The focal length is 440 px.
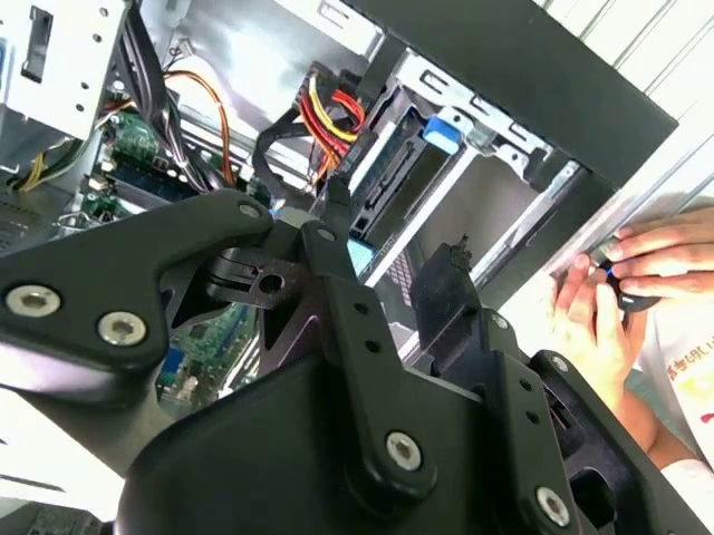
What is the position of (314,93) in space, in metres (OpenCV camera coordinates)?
(-0.018, -0.078, 0.199)

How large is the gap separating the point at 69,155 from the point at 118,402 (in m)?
0.342

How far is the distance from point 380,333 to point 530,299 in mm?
437

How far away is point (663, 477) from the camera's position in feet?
0.294

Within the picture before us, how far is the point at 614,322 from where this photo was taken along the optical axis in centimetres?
41.2

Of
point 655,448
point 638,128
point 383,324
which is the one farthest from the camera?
point 655,448

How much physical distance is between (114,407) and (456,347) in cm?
8.4

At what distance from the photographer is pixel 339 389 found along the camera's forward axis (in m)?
0.072

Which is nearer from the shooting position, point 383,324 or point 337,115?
point 383,324

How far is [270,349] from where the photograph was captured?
0.106 metres

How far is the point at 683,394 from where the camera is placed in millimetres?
585

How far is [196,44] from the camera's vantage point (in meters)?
0.314

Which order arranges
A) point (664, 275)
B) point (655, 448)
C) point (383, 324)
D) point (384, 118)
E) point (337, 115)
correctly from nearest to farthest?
1. point (383, 324)
2. point (384, 118)
3. point (337, 115)
4. point (664, 275)
5. point (655, 448)

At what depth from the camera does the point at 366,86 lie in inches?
6.95

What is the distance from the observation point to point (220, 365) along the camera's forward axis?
0.419 m

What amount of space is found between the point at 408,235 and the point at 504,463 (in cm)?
17.0

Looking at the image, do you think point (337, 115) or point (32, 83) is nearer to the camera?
point (32, 83)

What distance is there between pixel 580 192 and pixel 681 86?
242 millimetres

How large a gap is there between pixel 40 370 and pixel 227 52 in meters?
0.313

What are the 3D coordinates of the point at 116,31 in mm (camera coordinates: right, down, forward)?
(-91, -89, 167)

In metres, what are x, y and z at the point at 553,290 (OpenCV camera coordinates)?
(0.208, 0.026, 0.462)

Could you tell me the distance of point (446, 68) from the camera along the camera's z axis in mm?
172

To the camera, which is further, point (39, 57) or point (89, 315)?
point (39, 57)
